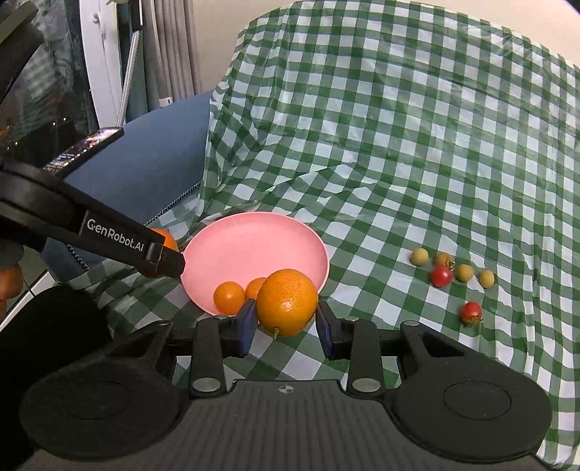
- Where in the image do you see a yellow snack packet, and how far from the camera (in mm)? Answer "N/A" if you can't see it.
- N/A
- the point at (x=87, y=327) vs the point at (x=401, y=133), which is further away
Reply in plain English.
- The point at (x=401, y=133), I'd say.
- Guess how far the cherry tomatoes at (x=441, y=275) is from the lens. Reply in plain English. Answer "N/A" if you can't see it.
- Estimated at 337mm.
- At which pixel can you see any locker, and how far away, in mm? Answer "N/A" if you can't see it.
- N/A
